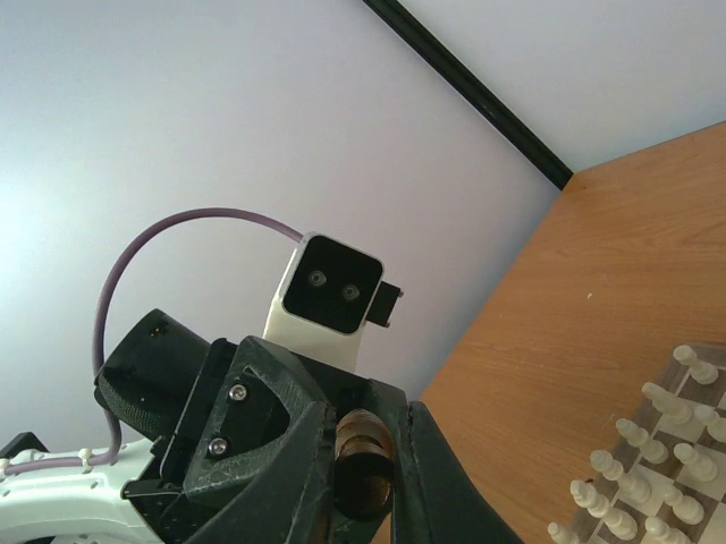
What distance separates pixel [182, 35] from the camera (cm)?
71

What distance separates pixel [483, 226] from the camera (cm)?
84

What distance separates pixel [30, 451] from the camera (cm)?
39

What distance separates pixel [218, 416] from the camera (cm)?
17

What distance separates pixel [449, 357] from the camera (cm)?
74

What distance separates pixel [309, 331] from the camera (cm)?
21

